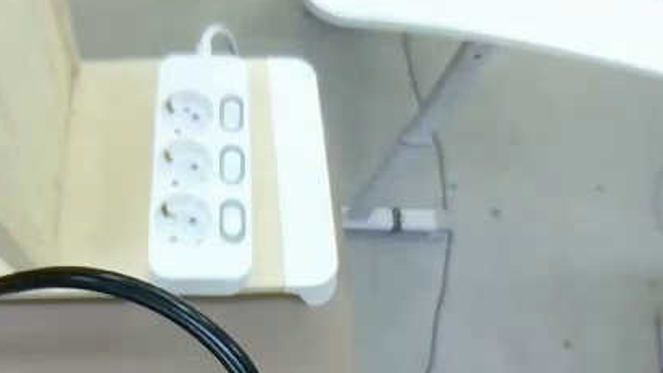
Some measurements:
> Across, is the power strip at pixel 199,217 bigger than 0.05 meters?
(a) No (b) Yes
(b) Yes
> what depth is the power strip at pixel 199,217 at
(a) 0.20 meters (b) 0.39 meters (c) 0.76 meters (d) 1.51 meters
(b) 0.39 meters
